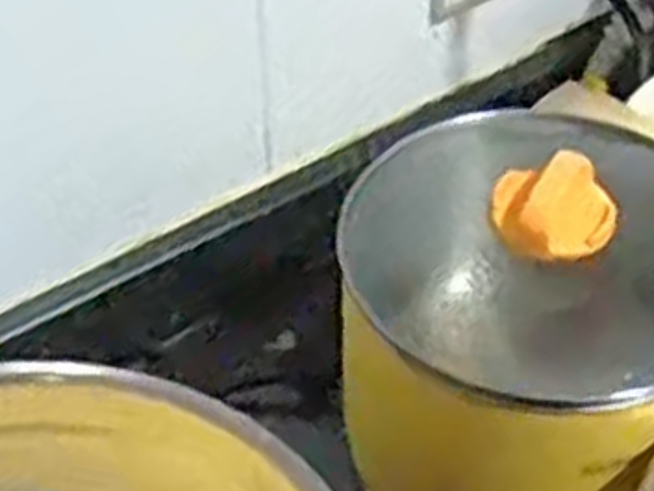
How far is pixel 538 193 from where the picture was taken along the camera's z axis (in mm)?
520

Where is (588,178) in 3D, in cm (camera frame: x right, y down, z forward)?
(10.5, -2.7, 53.4)

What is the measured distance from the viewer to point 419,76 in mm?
761

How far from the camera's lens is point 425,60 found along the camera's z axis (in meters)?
0.760

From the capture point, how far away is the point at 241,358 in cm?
70.8

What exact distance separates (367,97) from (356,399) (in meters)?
0.208

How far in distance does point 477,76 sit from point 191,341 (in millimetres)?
232

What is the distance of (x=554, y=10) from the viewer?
30.90 inches

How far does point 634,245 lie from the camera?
544 mm

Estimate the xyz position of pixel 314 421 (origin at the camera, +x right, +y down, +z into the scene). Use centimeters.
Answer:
(-0.7, 9.5, 72.0)

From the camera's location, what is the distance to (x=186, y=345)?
692mm

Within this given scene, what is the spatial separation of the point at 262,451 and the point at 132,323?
224mm

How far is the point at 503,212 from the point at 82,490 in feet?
0.646

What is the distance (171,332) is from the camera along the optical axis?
2.253 feet

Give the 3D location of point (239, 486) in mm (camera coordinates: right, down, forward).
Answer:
(-31, 87, 486)

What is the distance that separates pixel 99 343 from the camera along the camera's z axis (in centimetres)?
67.1
